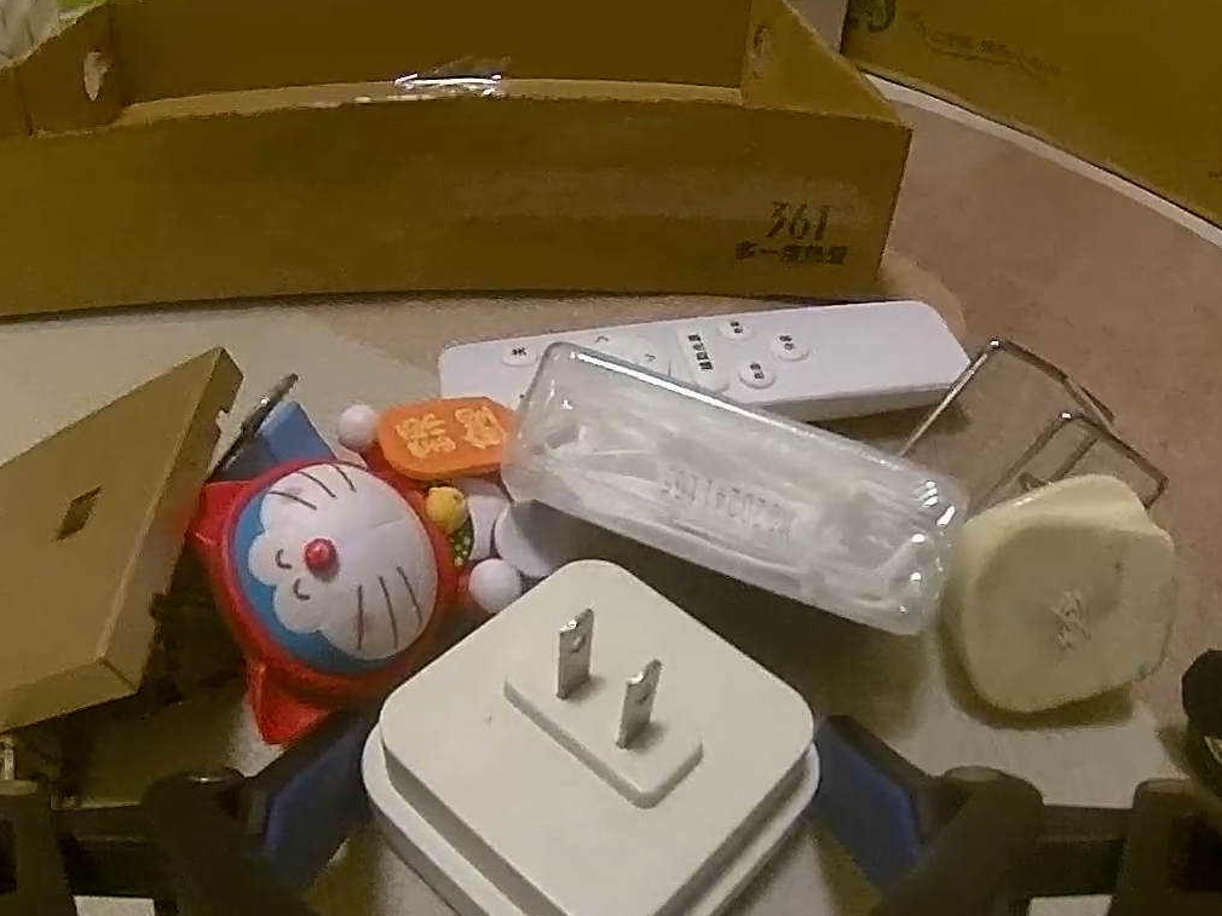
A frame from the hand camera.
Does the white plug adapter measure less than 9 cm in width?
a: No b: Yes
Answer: b
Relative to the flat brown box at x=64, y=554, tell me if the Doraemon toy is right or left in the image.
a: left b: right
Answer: b
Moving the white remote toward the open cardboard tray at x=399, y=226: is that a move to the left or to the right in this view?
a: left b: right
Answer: a
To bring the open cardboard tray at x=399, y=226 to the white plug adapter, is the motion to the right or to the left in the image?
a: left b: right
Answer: b
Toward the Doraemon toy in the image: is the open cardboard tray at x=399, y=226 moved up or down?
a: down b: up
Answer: a
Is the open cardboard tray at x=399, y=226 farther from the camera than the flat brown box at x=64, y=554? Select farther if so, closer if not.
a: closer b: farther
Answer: b
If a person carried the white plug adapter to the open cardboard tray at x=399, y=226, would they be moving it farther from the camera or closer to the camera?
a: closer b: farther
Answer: b
